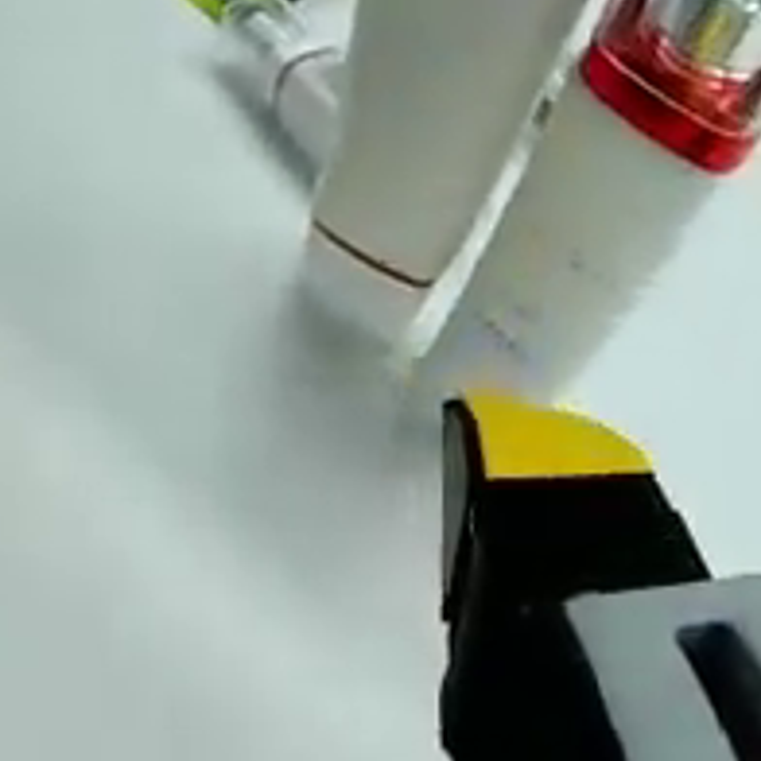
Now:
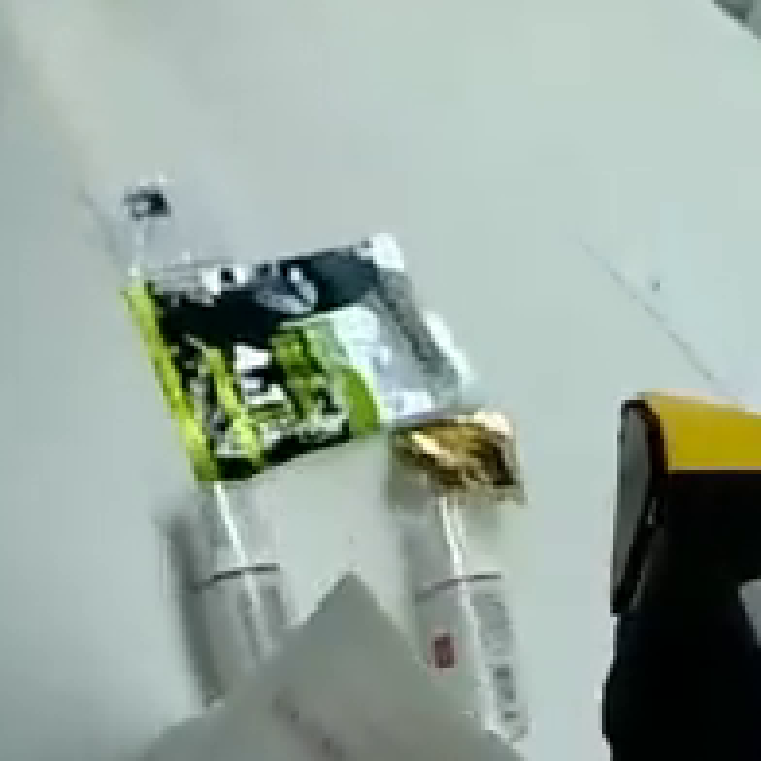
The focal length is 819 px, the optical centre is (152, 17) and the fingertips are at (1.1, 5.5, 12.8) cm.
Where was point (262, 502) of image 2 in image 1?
[296, 14]
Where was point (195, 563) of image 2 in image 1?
[252, 88]
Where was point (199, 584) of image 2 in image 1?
[263, 101]
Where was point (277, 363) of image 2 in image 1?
out of view
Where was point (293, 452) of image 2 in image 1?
out of view
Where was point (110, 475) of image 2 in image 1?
[137, 45]
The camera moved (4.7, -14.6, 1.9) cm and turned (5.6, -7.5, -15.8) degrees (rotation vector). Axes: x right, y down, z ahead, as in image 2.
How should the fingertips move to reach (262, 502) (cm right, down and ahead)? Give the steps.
In image 1: (296, 14)
Lens distortion: too large to triangulate
Depth ≈ 29.2 cm
Right of the camera ≈ 4.5 cm
Down from the camera ≈ 20.0 cm
Offset = (right, down, depth) - fingertips = (4.5, 20.0, 29.2) - (1.1, 5.5, 12.8) = (3.4, 14.5, 16.4) cm
Between the fingers? no
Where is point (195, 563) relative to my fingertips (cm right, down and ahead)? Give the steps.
In image 1: (252, 88)
Lens distortion: too large to triangulate
Depth ≈ 27.6 cm
Right of the camera ≈ 1.7 cm
Down from the camera ≈ 22.0 cm
Offset = (right, down, depth) - fingertips = (1.7, 22.0, 27.6) - (1.1, 5.5, 12.8) = (0.6, 16.5, 14.8) cm
Between the fingers? no
